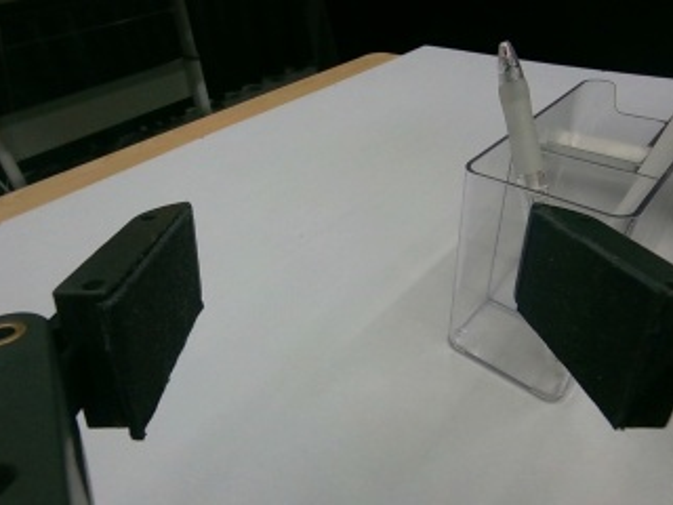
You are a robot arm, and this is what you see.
How far is the spot at pixel column 409, row 289 from me, looking through this camera? -> 11.0in.
How much distance separates the camera from the spot at pixel column 434, row 30? -> 43.7in.
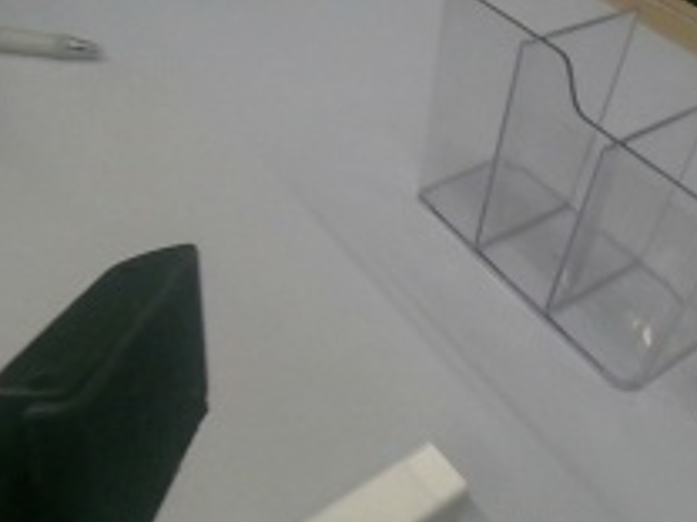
How far is the spot at pixel column 145, row 326 from me, looking through this camera? -> 3.0in.
How much distance separates the camera from the spot at pixel column 581, row 225? -> 9.4in.
